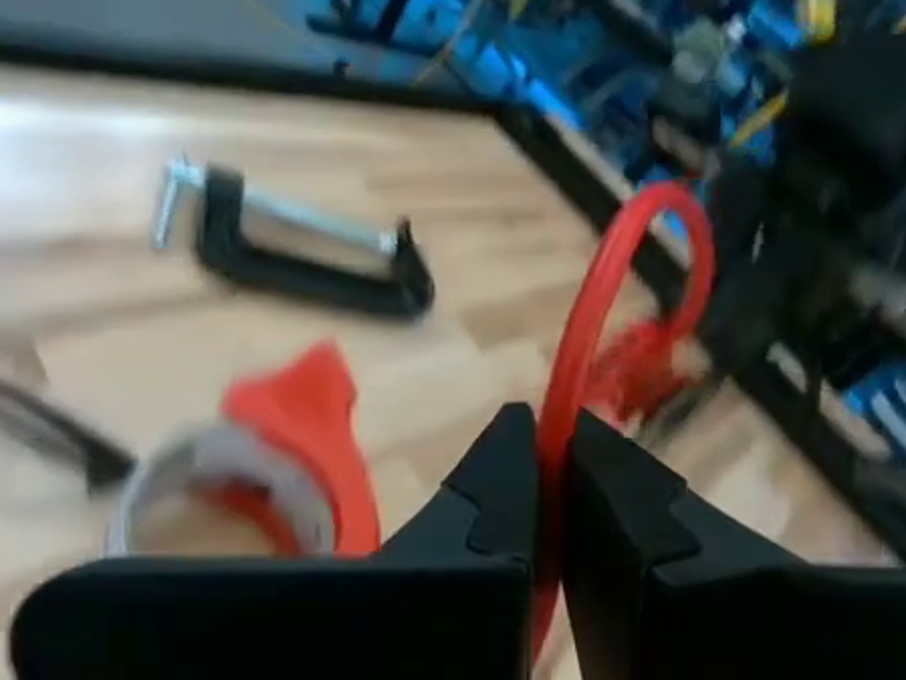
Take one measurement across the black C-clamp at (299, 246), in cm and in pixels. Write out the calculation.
Actual size ≈ 17.0 cm
Endpoints: (161, 207), (432, 284)
Size in pixels = sqrt((432 - 161)^2 + (284 - 207)^2) = 282 px
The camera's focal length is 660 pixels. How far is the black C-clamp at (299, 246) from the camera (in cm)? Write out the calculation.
Distance = focal length * actual size / size in pixels = 660 * 17.0 / 282 = 39.8 cm
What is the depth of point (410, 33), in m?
3.376
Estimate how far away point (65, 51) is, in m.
0.404
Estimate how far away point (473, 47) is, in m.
3.555
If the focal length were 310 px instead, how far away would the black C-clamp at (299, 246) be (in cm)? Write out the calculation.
Distance = focal length * actual size / size in pixels = 310 * 17.0 / 282 = 18.7 cm
